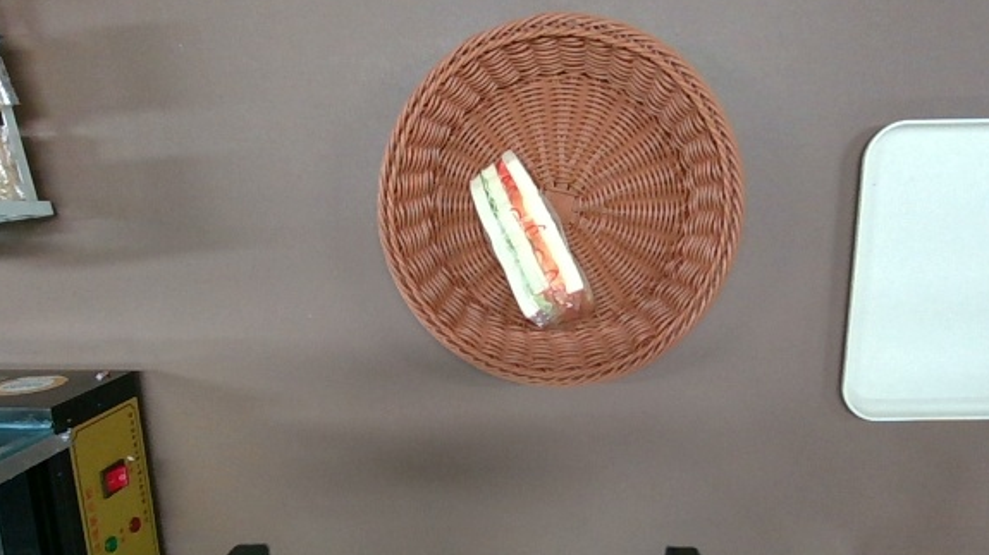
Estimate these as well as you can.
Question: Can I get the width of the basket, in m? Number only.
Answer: 0.29

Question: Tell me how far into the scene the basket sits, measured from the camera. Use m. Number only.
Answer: 0.56

